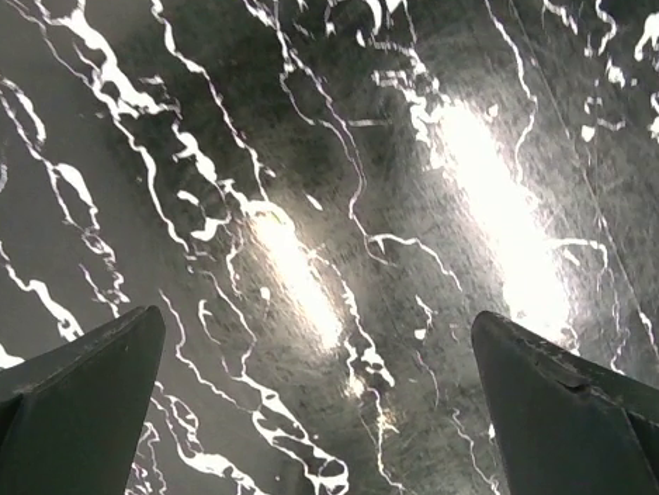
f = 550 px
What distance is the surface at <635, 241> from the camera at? Roughly 289 millimetres from the viewpoint.
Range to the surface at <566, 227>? Around 290 millimetres.
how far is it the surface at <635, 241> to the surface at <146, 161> Just about 265 millimetres.
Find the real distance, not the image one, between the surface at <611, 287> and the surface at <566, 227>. About 43 millimetres, straight-line.
